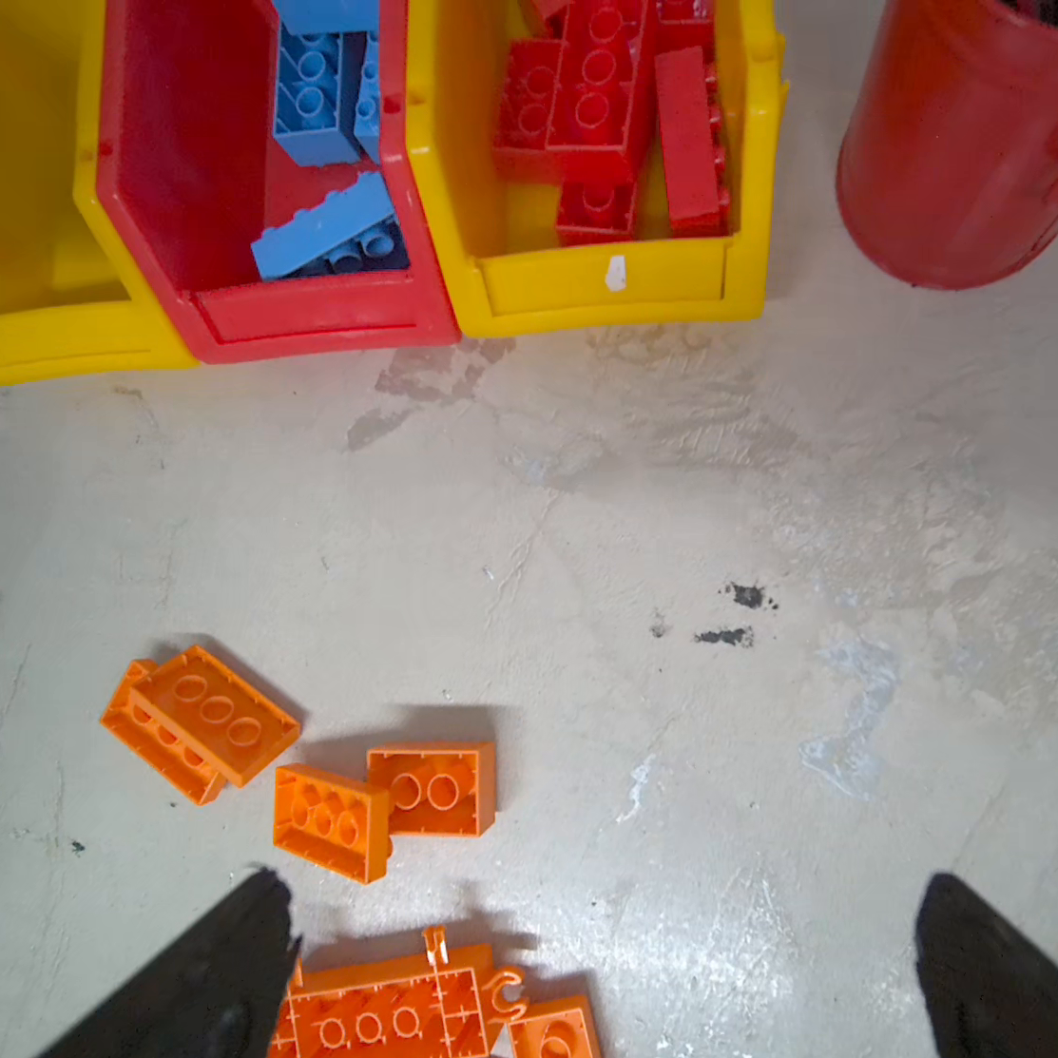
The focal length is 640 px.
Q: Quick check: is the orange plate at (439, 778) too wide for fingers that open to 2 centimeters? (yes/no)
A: yes
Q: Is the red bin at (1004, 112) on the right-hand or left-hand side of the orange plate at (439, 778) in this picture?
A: right
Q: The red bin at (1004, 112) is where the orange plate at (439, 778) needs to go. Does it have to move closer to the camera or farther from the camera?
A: closer
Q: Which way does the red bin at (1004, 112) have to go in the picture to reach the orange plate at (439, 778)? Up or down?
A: down
